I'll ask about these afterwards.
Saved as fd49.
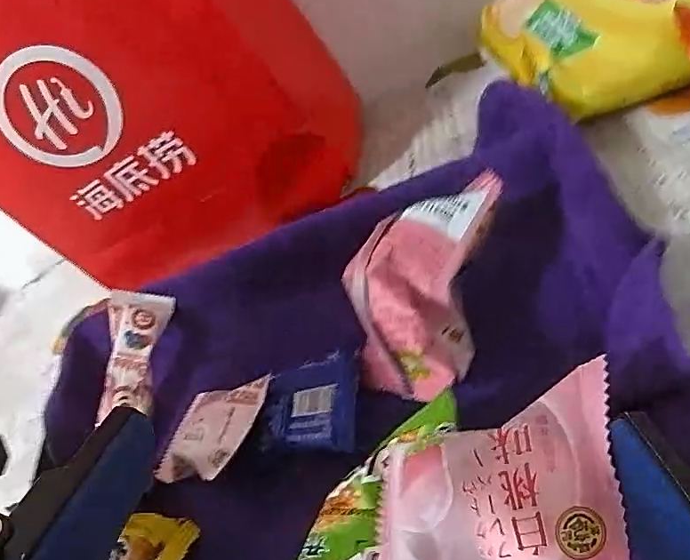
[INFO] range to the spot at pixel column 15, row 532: 2.7 inches
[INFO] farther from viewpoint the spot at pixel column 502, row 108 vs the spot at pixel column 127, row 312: the spot at pixel column 127, row 312
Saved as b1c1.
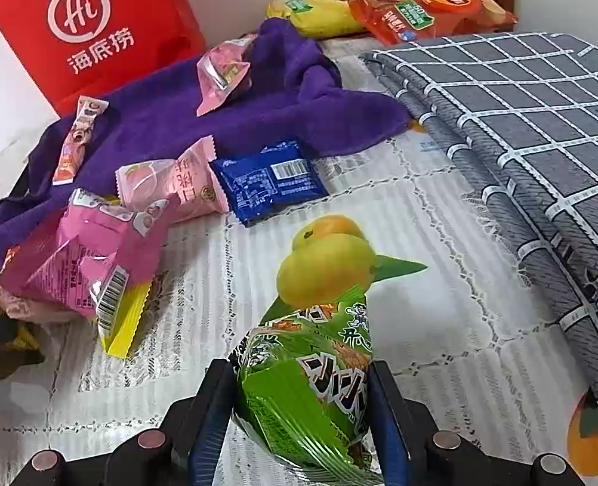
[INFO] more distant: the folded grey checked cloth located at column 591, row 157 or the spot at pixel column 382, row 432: the folded grey checked cloth located at column 591, row 157
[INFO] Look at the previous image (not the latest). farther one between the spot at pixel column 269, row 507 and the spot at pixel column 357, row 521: the spot at pixel column 269, row 507
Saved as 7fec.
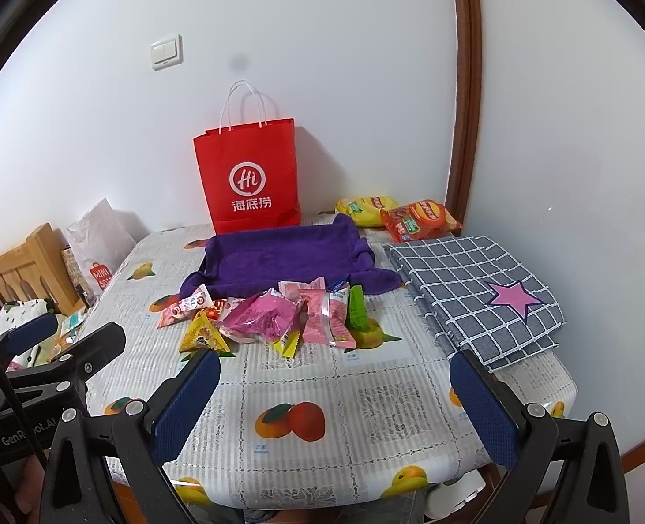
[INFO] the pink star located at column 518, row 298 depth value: 15.0 inches
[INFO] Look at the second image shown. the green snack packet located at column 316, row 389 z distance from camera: 4.0 inches
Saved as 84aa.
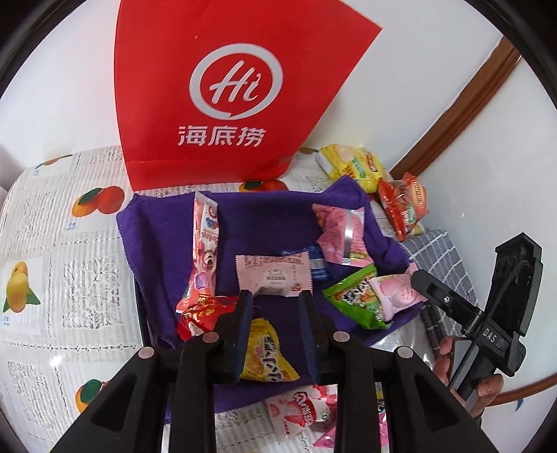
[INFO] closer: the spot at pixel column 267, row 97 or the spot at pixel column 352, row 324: the spot at pixel column 267, row 97
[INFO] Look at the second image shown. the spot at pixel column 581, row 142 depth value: 7.0 inches
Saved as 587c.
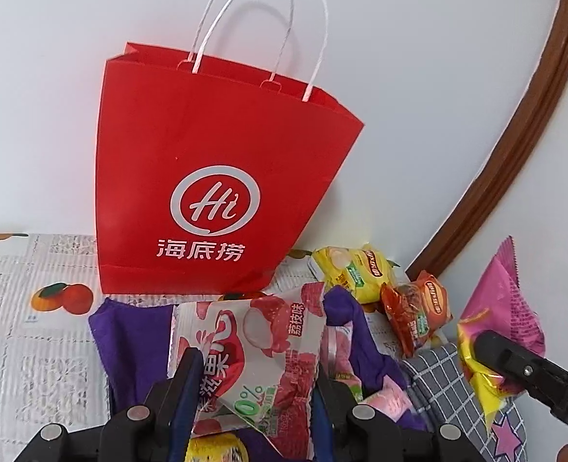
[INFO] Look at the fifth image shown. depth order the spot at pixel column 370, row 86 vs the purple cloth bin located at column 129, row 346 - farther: the spot at pixel column 370, row 86
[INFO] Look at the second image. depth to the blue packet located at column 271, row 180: 8.8 inches
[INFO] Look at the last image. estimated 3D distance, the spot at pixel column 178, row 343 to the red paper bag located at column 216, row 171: 6.6 inches
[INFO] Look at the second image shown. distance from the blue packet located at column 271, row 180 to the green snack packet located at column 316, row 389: 5.8 inches
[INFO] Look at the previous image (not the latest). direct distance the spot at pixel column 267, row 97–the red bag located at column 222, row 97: 1.7 inches
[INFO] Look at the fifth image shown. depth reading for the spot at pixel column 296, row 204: 12.2 inches
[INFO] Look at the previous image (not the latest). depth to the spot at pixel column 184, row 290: 7.7 inches
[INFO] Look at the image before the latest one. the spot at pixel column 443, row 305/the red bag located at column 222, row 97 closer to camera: the spot at pixel column 443, row 305
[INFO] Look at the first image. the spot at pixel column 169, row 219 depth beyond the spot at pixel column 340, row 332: 3.0 inches
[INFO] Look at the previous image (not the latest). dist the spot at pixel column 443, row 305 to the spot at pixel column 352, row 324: 5.1 inches
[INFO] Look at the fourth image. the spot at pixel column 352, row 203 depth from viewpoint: 12.5 inches
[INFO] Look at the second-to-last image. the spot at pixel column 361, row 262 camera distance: 10.0 inches
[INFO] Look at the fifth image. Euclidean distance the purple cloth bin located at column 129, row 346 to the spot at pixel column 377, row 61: 18.1 inches
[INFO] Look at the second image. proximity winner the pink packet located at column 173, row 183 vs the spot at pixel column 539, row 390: the spot at pixel column 539, row 390
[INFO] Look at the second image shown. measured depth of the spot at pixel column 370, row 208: 8.4 inches
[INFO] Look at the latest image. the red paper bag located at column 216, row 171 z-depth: 9.8 inches
